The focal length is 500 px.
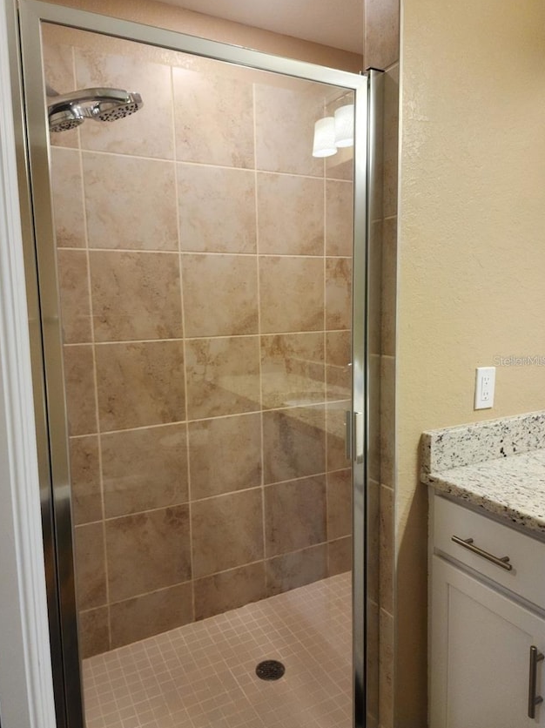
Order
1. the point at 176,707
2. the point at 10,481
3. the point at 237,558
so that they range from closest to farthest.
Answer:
the point at 10,481 < the point at 176,707 < the point at 237,558

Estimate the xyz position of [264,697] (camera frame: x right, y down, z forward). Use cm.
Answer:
(-3, 112, 167)

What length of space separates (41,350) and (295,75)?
0.88 meters

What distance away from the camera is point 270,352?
1986 mm

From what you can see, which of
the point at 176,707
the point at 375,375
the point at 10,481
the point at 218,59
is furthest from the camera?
the point at 176,707

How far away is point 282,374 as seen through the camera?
1.99m

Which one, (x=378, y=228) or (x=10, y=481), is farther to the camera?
(x=378, y=228)

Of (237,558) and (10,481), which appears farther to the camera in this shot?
(237,558)

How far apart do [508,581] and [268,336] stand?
118 cm

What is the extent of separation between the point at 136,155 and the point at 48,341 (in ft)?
3.24

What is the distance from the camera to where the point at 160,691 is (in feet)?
5.54

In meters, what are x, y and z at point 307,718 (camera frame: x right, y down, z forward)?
(0.11, 1.13, 1.58)

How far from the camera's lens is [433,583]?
1.34 meters

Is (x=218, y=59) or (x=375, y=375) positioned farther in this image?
(x=375, y=375)

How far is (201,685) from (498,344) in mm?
1501

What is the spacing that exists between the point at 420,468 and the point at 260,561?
3.45 feet

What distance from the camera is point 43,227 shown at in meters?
0.98

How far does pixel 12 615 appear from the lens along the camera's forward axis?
762 mm

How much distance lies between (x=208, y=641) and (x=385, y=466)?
1.13m

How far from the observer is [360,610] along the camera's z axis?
1.42 meters

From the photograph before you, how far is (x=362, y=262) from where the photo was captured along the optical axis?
1302mm

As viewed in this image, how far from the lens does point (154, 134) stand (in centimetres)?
173

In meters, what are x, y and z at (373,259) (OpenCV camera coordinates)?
(0.26, -0.27, 1.29)
